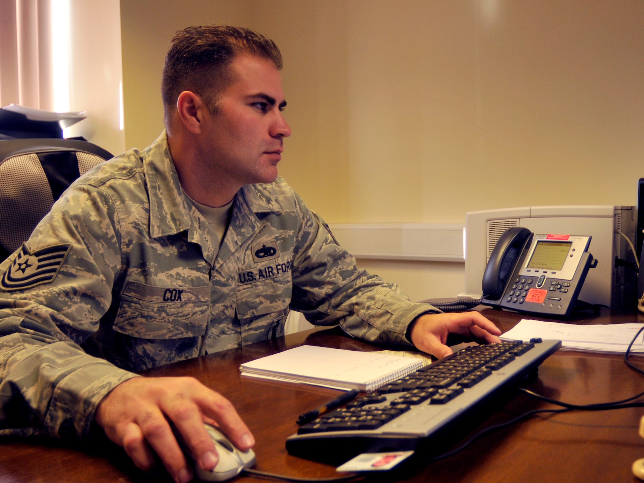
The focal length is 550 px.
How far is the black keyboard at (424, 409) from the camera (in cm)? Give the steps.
Opposite edges: (303, 456), (559, 340)
True size parallel to the image plane ≈ 27.0 cm
Size in the image = √((559 - 303)² + (456 - 340)²) = 281 px
Depth = focal length · true size / size in the image = 550 · 27.0 / 281 = 52.8 cm
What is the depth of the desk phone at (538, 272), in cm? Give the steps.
Opposite edges: (491, 254), (596, 266)
True size parallel to the image plane ≈ 26.5 cm
Size in the image = √((596 - 491)² + (266 - 254)²) = 106 px
Depth = focal length · true size / size in the image = 550 · 26.5 / 106 = 137.5 cm
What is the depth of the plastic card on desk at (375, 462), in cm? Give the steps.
Opposite edges: (336, 471), (414, 451)
True size parallel to the image plane ≈ 6.5 cm
Size in the image = √((414 - 336)² + (471 - 451)²) = 81 px
Depth = focal length · true size / size in the image = 550 · 6.5 / 81 = 44.1 cm
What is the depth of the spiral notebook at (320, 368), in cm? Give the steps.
Opposite edges: (250, 361), (408, 374)
True size parallel to the image plane ≈ 23.7 cm
Size in the image = √((408 - 250)² + (374 - 361)²) = 159 px
Depth = focal length · true size / size in the image = 550 · 23.7 / 159 = 82.0 cm
